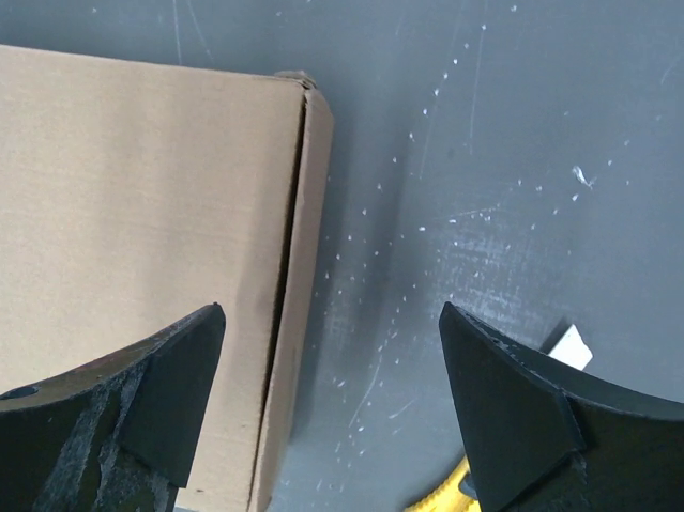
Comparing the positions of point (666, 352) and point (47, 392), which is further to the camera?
point (666, 352)

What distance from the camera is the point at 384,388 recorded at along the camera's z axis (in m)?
0.228

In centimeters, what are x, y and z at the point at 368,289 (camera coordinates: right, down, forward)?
(1.4, 1.8, 22.4)

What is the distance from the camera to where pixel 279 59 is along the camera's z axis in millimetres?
216

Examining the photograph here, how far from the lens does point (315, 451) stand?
236mm

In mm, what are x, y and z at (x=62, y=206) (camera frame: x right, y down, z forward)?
(-116, -20, 172)

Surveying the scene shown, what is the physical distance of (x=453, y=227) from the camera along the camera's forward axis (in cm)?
21.6

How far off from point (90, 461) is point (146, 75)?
0.147 m

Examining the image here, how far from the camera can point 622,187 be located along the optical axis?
206mm

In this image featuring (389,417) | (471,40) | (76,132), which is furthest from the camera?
(389,417)

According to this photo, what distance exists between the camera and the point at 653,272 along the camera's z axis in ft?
0.682

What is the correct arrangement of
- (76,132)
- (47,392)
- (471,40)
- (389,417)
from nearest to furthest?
(47,392)
(76,132)
(471,40)
(389,417)

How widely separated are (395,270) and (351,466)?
0.375 ft

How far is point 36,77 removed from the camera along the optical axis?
0.552ft

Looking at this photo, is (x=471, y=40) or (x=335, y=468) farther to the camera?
(x=335, y=468)

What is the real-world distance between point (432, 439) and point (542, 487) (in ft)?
0.528

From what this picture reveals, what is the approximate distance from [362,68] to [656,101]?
0.143 metres

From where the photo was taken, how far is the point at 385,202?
0.218 meters

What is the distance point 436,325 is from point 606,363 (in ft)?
0.294

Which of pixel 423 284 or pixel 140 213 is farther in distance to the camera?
pixel 423 284

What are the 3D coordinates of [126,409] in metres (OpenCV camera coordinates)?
(-0.041, 0.029, 0.079)

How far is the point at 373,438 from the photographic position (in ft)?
0.761

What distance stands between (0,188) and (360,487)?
0.230 m
